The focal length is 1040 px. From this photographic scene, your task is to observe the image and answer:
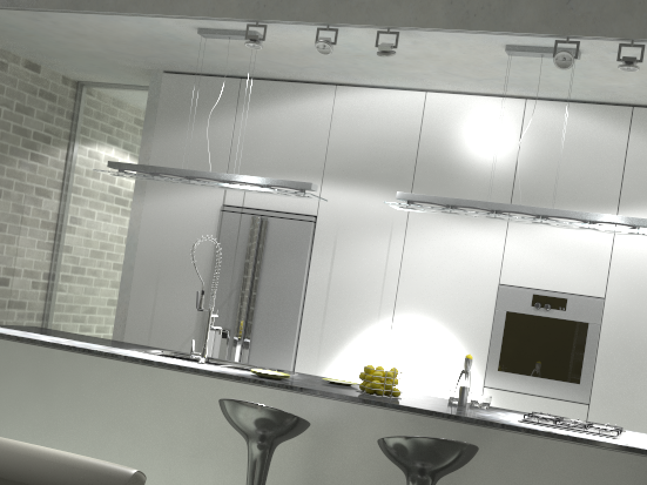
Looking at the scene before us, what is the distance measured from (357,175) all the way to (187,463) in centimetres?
268

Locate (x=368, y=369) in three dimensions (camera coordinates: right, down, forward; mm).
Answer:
(240, 683, 5574)

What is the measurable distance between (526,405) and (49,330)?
10.5ft

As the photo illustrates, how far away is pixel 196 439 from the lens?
5569 millimetres

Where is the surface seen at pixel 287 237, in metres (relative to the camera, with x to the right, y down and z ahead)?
(-0.26, -0.03, 7.53)

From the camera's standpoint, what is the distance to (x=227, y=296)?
301 inches

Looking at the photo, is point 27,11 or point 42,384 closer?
point 42,384

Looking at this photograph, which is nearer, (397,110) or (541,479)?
(541,479)

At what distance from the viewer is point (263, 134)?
25.3 feet

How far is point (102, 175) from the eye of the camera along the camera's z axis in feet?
29.3

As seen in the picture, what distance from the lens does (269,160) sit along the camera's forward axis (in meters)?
7.68

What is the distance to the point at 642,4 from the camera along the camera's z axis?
5.39 metres

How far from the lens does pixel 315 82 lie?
767 centimetres

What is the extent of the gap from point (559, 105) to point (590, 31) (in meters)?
1.54

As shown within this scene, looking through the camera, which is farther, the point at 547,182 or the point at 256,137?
the point at 256,137

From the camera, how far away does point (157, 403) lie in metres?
5.67

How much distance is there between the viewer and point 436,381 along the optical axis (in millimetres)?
7083

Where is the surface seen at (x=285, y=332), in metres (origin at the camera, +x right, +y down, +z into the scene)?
(-0.27, 0.65, 7.45)

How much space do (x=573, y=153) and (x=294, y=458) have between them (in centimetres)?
294

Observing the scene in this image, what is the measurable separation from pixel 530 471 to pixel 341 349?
8.43 ft

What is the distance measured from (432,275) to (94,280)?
125 inches

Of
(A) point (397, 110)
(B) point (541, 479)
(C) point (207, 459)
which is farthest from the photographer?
(A) point (397, 110)

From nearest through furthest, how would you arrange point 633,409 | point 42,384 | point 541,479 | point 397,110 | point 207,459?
point 541,479
point 207,459
point 42,384
point 633,409
point 397,110
